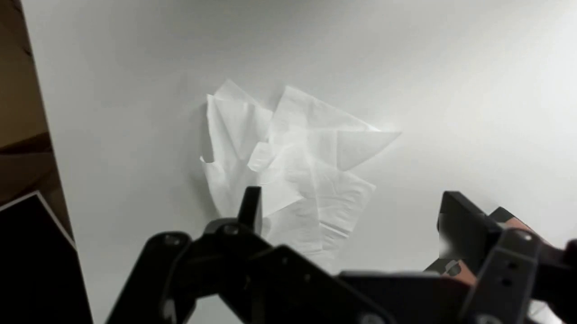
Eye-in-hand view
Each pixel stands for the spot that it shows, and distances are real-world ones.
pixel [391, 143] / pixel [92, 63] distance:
486 mm
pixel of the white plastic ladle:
Not in the image
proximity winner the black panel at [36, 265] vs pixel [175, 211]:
Pixel [175, 211]
